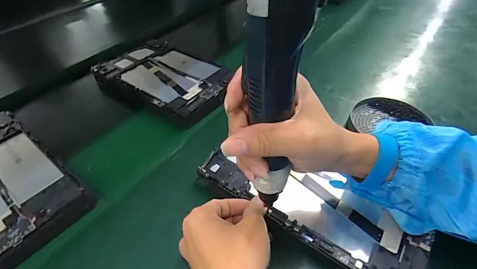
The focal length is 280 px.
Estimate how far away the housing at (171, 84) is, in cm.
50.8
